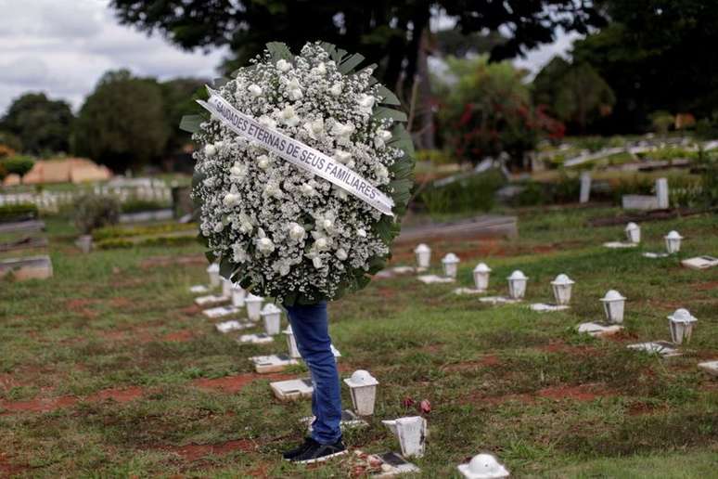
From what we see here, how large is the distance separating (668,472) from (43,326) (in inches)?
289

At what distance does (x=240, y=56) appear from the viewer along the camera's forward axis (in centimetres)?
2070

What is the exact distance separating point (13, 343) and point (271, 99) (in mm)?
5306

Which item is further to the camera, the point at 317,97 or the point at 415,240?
the point at 415,240

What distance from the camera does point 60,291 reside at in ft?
38.7

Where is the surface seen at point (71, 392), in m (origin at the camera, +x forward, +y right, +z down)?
(6.62, -2.22, 1.18)

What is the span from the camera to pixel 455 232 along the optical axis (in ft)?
49.1

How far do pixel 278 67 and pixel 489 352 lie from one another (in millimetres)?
3244

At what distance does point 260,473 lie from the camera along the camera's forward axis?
4.58 meters

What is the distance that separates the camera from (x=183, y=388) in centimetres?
654

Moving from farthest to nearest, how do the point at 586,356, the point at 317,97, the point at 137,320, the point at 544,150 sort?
the point at 544,150 → the point at 137,320 → the point at 586,356 → the point at 317,97

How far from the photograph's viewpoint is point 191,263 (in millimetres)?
14414

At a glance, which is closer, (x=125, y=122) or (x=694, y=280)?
(x=694, y=280)

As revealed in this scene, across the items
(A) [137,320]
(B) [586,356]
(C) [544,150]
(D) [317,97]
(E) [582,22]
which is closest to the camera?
(D) [317,97]

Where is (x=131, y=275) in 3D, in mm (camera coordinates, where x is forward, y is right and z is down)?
(13383, -3561, 558)

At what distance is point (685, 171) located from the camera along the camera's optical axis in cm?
1947

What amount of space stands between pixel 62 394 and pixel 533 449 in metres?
3.79

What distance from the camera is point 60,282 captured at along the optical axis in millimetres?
12641

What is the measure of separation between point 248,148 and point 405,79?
1665 centimetres

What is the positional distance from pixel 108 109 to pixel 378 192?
1483 inches

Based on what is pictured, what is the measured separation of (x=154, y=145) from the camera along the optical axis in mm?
42656

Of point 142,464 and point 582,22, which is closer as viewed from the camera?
point 142,464

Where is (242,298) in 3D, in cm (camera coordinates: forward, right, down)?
(990, -135, 68)
